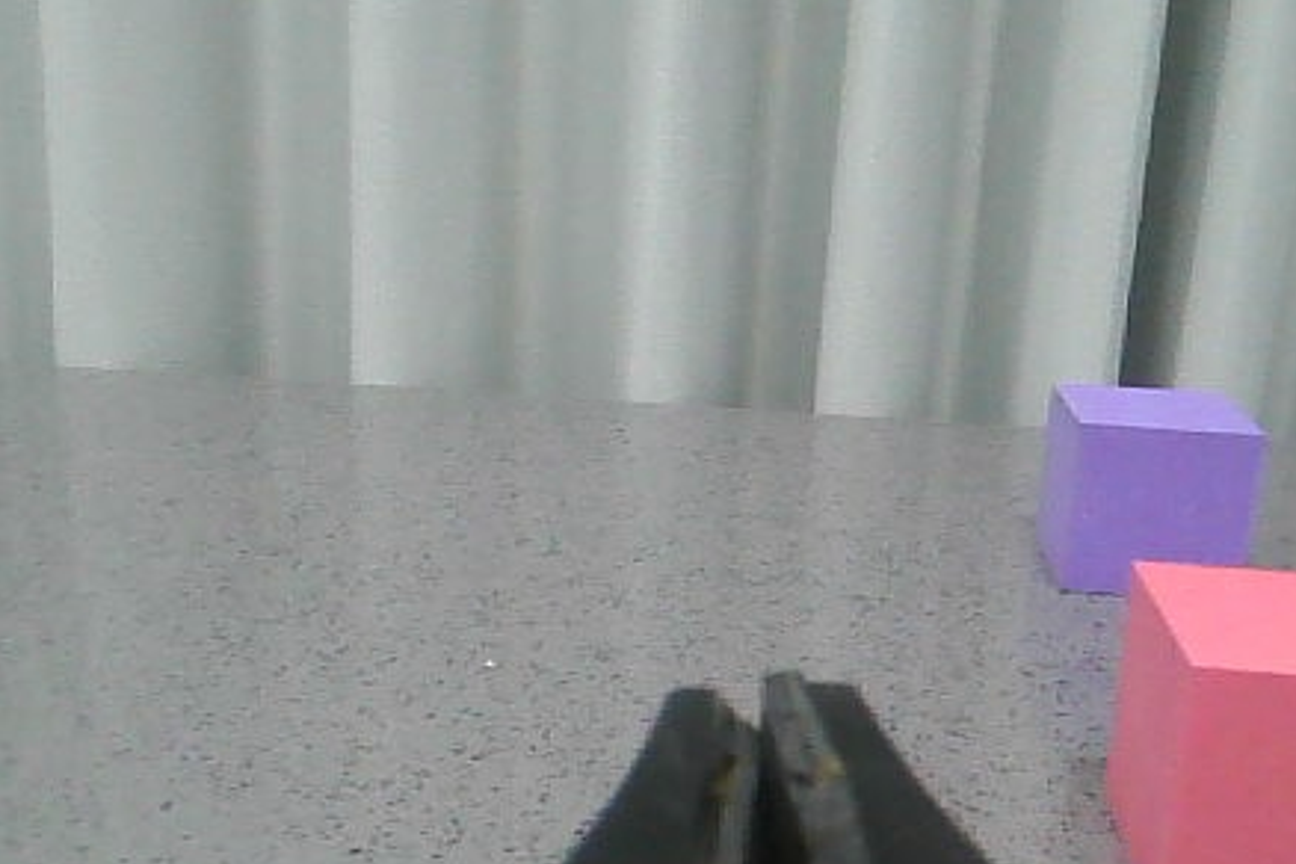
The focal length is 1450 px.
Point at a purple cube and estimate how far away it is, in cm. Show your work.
Pixel: (1155, 471)
Edge pixels: (1045, 482), (1257, 500)
Span in the image = sqrt((1257 - 1045)^2 + (500 - 482)^2) = 213 px
Actual span ≈ 7.0 cm
Depth = focal length * actual span / span in the image = 1450 * 7.0 / 213 = 47.7 cm
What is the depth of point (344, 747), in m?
0.359
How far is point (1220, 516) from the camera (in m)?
0.482
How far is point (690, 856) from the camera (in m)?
0.089
